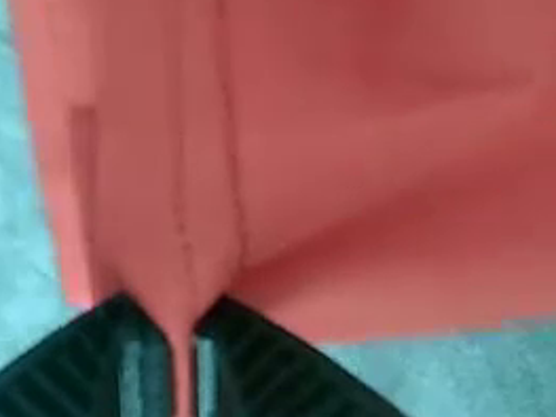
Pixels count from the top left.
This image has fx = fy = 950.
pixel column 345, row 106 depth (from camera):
170mm.
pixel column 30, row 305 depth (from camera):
197mm.
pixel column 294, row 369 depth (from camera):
116mm.
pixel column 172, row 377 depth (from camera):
125mm.
